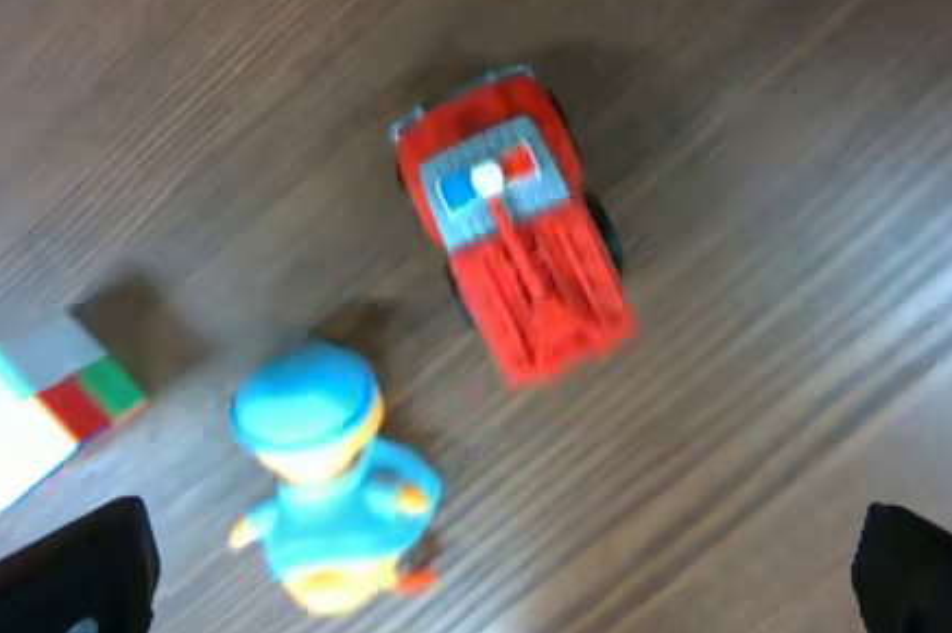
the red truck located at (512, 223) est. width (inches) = 1.9
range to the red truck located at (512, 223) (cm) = 21.2
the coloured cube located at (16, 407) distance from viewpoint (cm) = 24.7
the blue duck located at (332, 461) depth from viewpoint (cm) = 26.0
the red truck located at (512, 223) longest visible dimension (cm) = 9.4
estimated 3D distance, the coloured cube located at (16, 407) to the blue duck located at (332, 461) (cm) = 11.1
